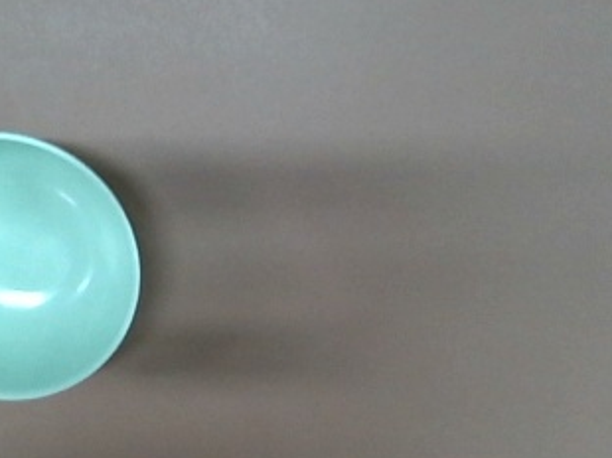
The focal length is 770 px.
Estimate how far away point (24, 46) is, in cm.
39.1
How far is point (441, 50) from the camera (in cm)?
38.8
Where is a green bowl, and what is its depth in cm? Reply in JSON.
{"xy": [0, 255], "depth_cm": 41.8}
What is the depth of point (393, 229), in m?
0.42
